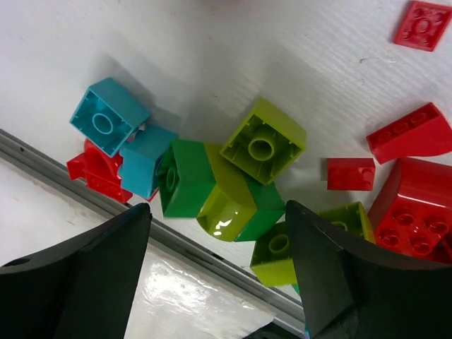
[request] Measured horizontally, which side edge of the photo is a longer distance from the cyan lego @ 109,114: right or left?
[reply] right
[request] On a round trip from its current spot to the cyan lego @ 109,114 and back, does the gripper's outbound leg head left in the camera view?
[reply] yes
